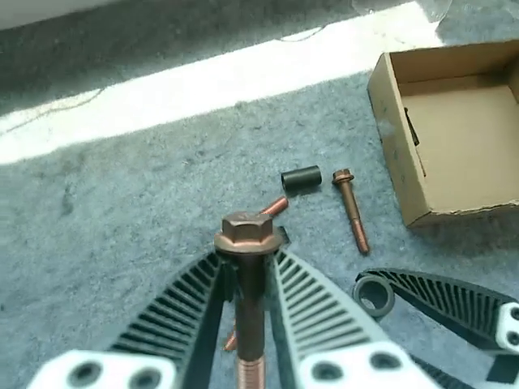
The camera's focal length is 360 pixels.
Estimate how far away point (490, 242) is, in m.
0.320
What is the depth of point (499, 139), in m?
0.353
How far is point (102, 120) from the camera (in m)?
0.368
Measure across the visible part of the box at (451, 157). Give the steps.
Physical size ≈ 15.4 cm
Edges: (441, 47), (458, 218)
Size in pixels = √((458 - 441)² + (218 - 47)²) = 172 px
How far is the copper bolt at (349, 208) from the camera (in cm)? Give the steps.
Physical size ≈ 7.1 cm
Edges: (341, 169), (357, 247)
Size in pixels = √((357 - 341)² + (247 - 169)²) = 80 px
Depth = focal length · physical size / size in pixels = 360 · 7.1 / 80 = 31.9 cm
